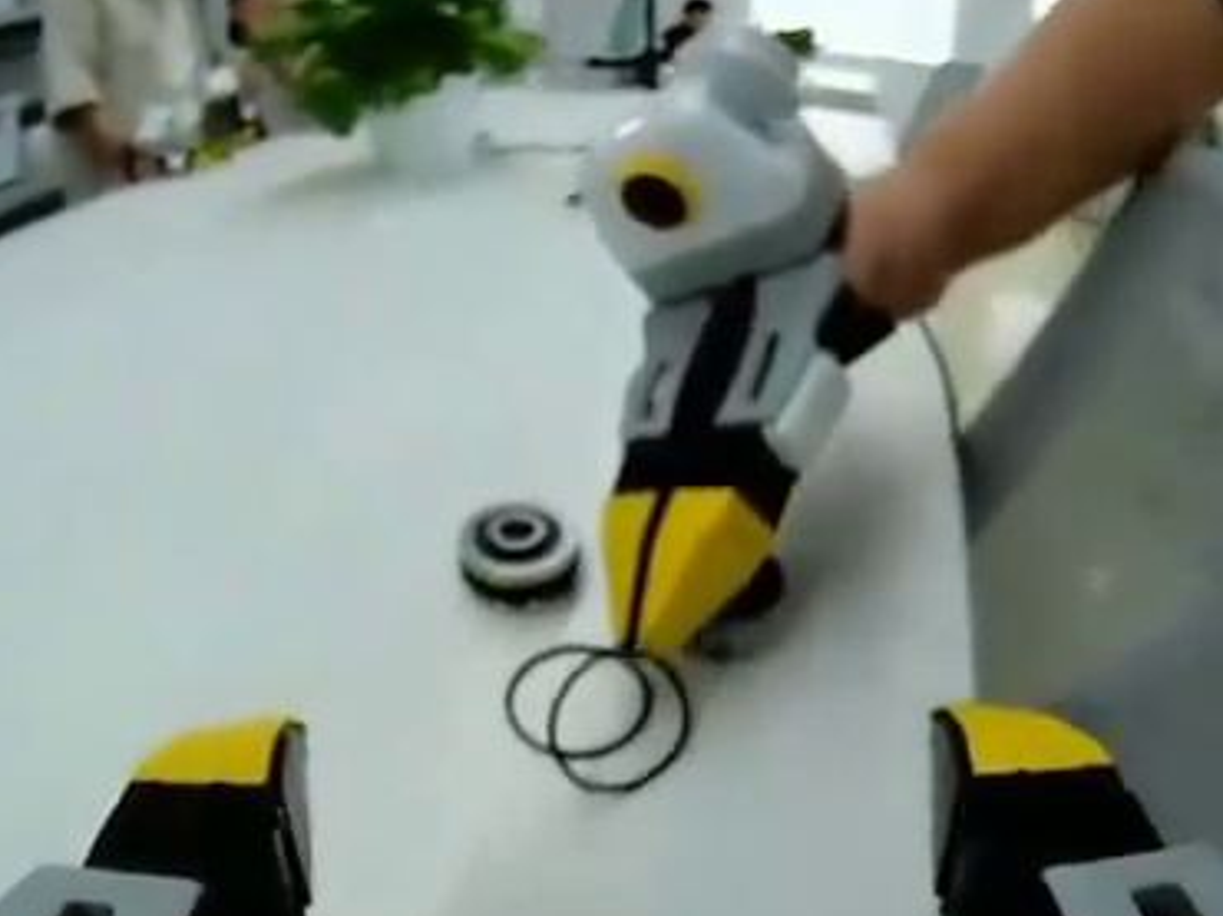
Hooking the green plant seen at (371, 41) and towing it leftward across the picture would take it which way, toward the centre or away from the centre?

Away from the centre.

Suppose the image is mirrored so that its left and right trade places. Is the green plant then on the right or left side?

Right.

